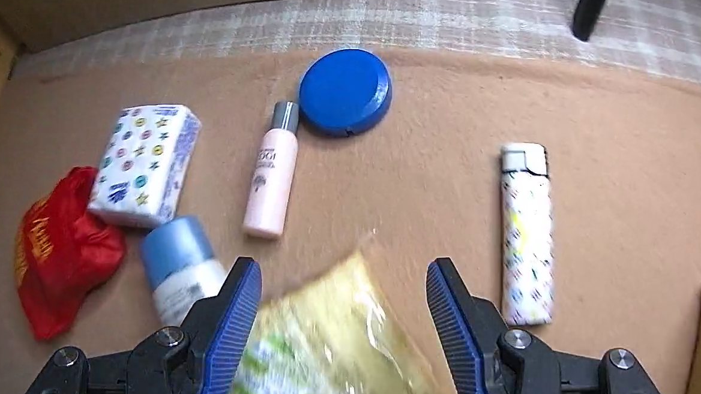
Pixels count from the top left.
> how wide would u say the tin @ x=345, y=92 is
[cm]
5.1 cm
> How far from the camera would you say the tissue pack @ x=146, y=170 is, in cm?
18.9 cm
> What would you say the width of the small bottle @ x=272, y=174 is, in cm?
2.0 cm
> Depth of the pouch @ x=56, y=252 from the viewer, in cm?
18.0 cm
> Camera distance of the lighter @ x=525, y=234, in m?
0.146 m
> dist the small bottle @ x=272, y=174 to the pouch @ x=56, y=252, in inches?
6.1 in
